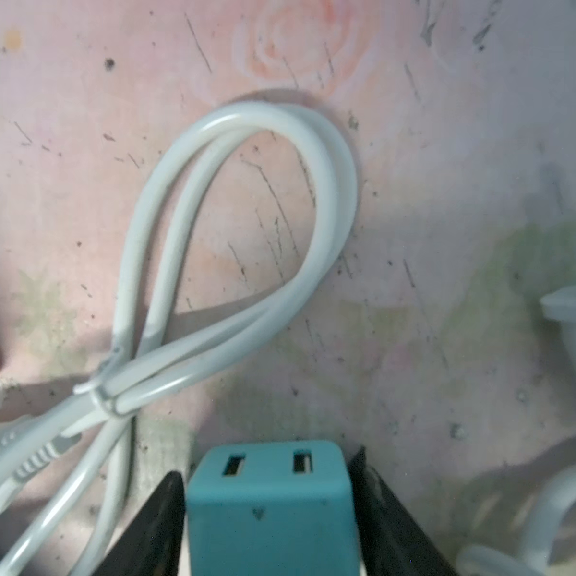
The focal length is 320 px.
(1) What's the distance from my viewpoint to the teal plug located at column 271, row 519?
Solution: 2.8 inches
